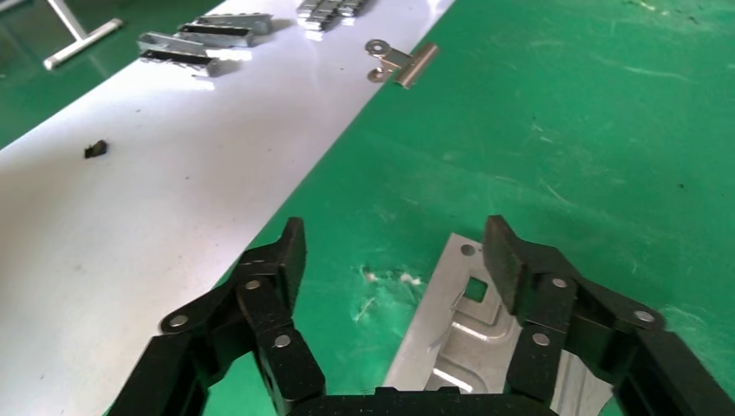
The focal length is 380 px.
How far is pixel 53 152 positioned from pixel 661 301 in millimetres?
693

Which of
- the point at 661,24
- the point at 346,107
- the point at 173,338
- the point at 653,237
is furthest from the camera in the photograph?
the point at 346,107

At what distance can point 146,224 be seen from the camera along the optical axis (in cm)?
43.2

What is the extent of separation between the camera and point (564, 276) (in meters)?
0.119

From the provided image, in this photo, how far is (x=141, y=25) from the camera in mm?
2296

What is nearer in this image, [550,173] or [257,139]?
[550,173]

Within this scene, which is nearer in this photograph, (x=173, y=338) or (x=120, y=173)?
(x=173, y=338)

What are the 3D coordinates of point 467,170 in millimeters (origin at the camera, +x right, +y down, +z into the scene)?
(77, -33, 293)

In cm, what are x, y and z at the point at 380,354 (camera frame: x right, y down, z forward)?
(0.7, 8.3, 22.1)

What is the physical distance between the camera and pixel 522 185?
282mm

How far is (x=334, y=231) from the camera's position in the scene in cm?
26.8

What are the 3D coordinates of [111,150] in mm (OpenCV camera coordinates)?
(-349, -85, 508)

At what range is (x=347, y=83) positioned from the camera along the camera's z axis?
552 mm

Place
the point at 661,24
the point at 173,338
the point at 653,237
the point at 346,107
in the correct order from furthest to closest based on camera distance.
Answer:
the point at 346,107 → the point at 661,24 → the point at 653,237 → the point at 173,338

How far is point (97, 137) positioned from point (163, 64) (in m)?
0.166

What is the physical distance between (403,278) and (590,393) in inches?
4.72

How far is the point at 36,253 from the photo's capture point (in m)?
0.420

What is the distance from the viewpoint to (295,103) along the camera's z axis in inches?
21.01

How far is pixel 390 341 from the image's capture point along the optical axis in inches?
8.87

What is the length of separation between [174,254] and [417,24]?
20.39 inches

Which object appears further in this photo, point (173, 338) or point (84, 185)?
point (84, 185)

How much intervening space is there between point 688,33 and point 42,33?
10.470ft

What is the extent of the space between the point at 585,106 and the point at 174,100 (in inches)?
21.09
